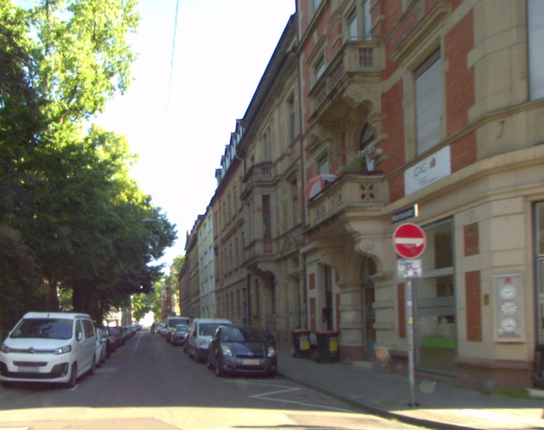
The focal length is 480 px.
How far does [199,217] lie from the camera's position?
5659 centimetres

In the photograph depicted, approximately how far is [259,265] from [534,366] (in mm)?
14914

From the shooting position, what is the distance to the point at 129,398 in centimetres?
960

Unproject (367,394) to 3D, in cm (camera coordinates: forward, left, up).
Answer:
(997, -190, -363)

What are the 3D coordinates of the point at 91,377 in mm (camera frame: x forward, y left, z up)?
(13562, 5590, -4961)

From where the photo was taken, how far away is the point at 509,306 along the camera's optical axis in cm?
960

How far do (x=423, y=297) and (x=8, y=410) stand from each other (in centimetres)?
979

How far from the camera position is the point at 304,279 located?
19.7 metres

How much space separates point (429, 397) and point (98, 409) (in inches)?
250

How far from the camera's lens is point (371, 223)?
13.5m

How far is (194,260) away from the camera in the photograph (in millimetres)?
62456

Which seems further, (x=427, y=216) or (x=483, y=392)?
(x=427, y=216)

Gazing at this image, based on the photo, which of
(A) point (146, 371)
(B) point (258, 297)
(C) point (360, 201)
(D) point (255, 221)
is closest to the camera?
(C) point (360, 201)

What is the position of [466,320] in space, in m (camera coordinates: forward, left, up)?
(10.49, -3.67, -2.16)

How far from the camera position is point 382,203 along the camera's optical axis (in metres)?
13.7

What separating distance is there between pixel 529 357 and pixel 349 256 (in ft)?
21.8

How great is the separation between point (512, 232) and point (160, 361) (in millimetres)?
13388

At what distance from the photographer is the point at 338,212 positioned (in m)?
13.9

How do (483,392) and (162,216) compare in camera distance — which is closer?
(483,392)

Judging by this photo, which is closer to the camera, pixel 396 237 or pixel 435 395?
pixel 396 237

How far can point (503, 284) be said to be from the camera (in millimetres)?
9735

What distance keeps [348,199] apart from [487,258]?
13.6 ft

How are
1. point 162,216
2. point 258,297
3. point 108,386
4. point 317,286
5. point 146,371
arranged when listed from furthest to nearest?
point 162,216 > point 258,297 > point 317,286 > point 146,371 > point 108,386
